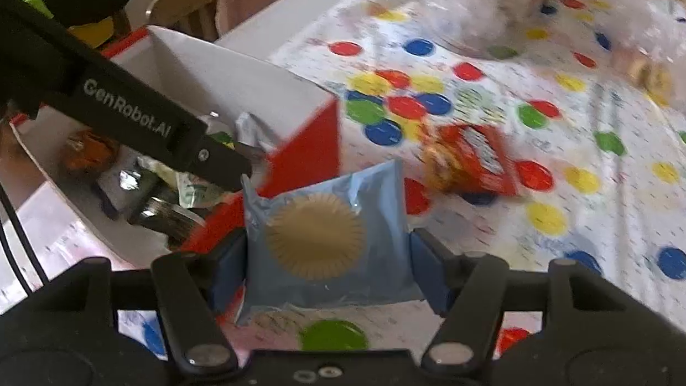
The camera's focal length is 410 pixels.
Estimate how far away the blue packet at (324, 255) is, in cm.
14.4
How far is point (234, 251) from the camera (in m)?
0.117
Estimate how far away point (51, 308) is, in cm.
6.4
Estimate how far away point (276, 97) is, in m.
0.396
